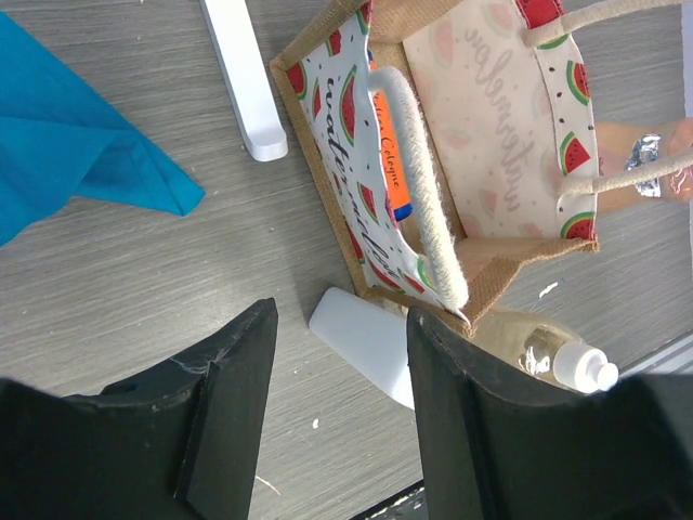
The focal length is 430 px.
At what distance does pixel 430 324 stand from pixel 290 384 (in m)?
0.292

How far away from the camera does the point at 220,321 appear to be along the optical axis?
354 mm

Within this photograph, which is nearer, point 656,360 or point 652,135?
point 652,135

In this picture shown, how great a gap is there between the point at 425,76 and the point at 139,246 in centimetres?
28.3

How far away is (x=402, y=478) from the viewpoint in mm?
446

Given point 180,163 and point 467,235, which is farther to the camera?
point 467,235

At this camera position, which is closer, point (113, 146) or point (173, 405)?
point (173, 405)

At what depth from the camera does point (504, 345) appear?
1.011 ft

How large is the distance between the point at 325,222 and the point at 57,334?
0.737 ft

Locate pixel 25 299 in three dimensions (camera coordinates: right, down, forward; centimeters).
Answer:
(-22.9, 2.7, 29.9)

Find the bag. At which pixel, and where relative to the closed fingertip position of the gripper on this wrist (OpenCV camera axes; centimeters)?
(326, 140), offset (-1.3, -10.5, 16.0)

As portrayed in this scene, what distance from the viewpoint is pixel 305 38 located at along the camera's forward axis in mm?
278

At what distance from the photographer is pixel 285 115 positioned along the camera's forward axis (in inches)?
14.01

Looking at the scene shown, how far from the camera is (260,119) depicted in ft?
1.068

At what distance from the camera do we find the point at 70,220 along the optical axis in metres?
0.304

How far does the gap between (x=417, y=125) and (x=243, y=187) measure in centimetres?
23.4

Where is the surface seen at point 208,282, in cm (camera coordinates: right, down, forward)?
(-11.3, 1.7, 34.6)

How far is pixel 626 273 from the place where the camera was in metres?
0.552
